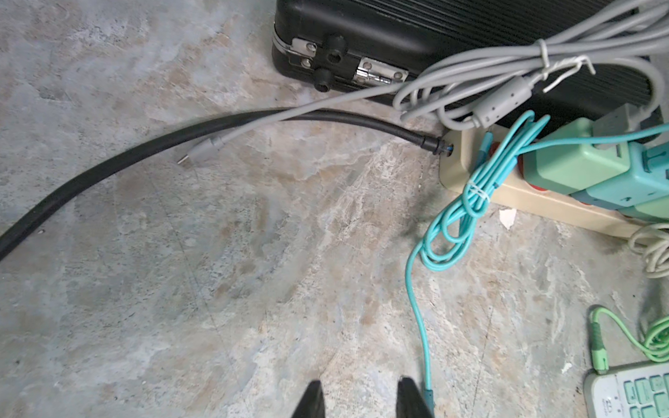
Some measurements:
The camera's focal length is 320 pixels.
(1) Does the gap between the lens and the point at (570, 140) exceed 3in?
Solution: Yes.
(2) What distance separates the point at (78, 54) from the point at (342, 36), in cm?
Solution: About 15.7cm.
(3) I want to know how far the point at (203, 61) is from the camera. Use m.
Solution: About 0.218m.
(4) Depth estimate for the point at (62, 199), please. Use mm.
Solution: About 178mm.
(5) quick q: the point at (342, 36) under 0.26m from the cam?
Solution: Yes.
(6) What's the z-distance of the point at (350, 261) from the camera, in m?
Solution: About 0.206m.
